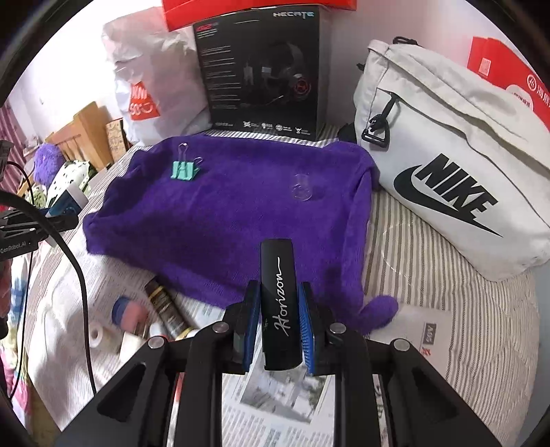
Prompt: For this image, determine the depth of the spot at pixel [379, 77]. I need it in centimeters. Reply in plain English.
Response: The distance from the camera to the spot at pixel [379, 77] comes out to 17.3 cm.

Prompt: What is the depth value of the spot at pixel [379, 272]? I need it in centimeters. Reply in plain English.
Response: The picture puts the spot at pixel [379, 272] at a depth of 19.3 cm.

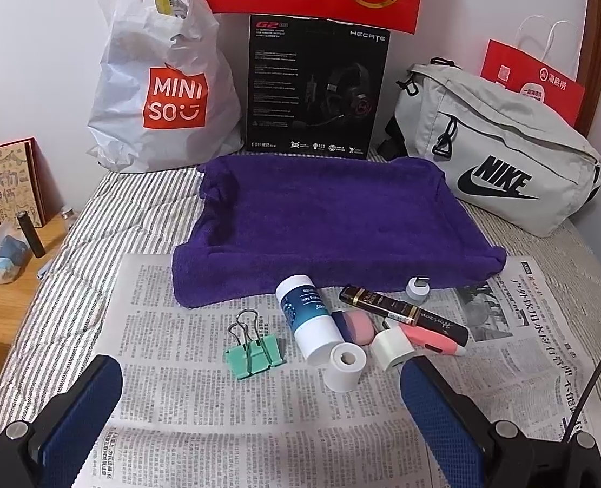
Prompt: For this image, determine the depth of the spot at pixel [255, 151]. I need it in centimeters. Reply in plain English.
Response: The distance from the camera to the spot at pixel [255, 151] comes out to 54.3 cm.

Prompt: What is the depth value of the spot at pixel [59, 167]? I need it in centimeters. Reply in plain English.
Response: The picture puts the spot at pixel [59, 167] at a depth of 59.7 cm.

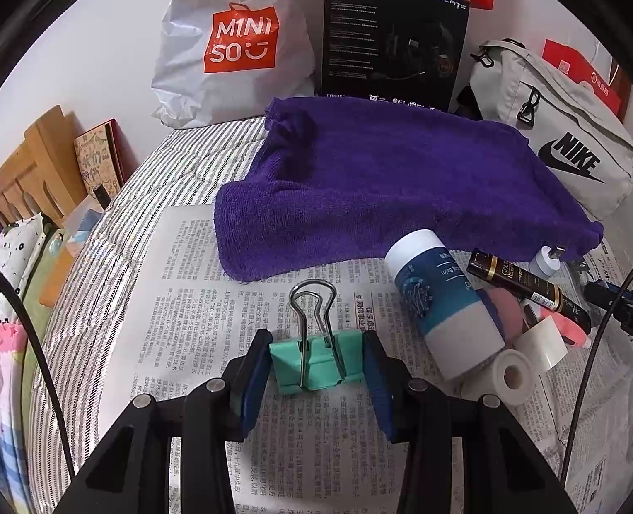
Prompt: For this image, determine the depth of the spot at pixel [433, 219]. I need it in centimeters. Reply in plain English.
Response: The distance from the camera to the spot at pixel [433, 219] comes out to 14.0 cm.

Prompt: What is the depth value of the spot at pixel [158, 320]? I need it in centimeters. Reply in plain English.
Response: The picture puts the spot at pixel [158, 320] at a depth of 12.6 cm.

